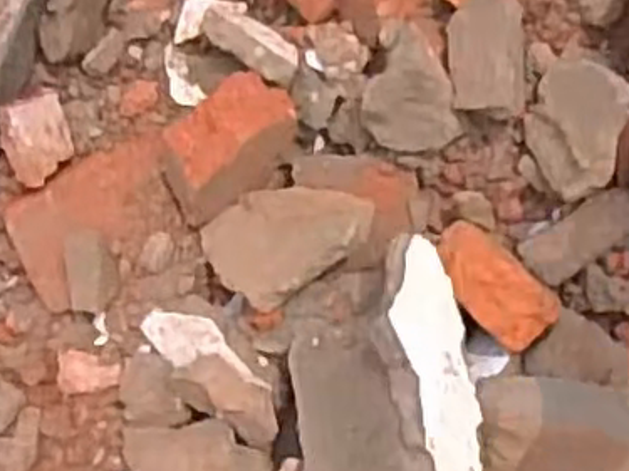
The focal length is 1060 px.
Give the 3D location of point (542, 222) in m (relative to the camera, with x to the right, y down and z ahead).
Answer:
(0.149, -0.009, 0.699)

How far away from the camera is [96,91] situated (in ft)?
2.23

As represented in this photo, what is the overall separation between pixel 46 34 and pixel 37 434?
0.857 feet

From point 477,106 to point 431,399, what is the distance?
0.18 meters

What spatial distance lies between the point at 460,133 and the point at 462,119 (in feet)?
0.05

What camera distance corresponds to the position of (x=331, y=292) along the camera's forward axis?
2.254 ft

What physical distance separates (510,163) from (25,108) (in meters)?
0.31

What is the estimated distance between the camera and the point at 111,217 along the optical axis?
682 mm

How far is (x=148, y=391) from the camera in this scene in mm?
693

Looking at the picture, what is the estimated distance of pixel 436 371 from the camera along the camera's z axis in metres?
0.61

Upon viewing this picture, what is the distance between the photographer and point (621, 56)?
2.285 ft

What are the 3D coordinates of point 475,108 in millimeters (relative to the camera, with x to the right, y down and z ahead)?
(97, -77, 639)

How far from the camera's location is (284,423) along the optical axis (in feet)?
2.25

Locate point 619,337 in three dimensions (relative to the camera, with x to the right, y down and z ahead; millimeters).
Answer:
(203, 68, 712)

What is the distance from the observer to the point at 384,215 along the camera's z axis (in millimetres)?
691

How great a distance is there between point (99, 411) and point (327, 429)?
165 mm

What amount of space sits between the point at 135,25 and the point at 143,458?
0.921 ft

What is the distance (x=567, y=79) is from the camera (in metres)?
0.64
